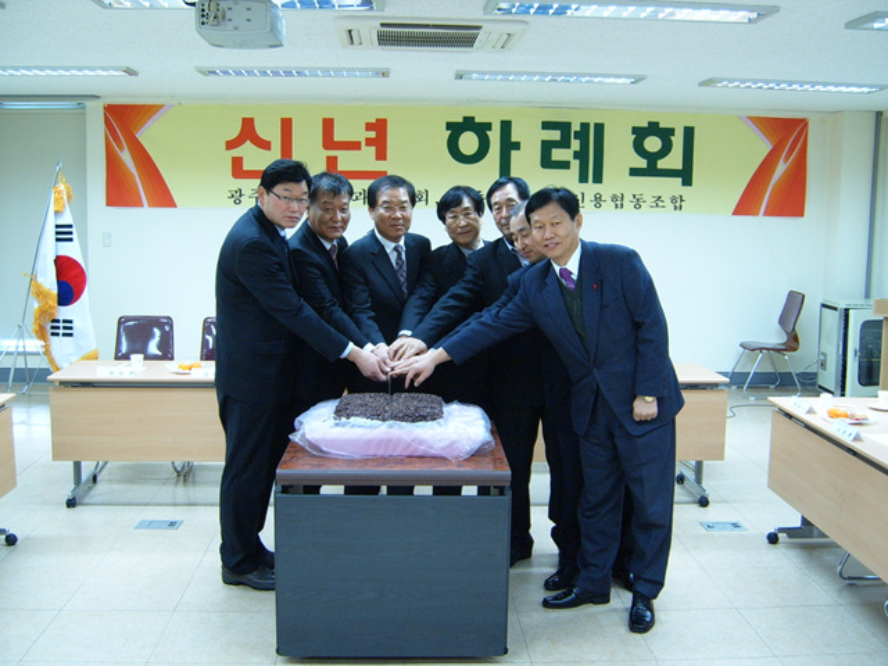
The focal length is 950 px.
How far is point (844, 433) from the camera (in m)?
3.764
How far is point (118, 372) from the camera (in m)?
4.869
